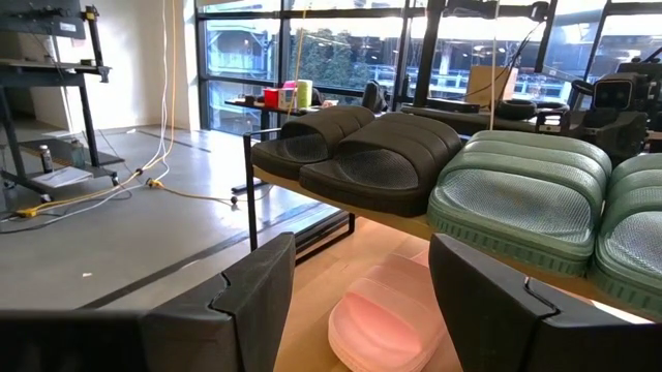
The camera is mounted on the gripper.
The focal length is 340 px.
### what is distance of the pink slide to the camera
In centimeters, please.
The pink slide has a depth from the camera of 30.3 cm.

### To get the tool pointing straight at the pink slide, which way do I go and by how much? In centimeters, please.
You point straight at the pink slide after moving 3.8 cm to the right and 16.5 cm down.

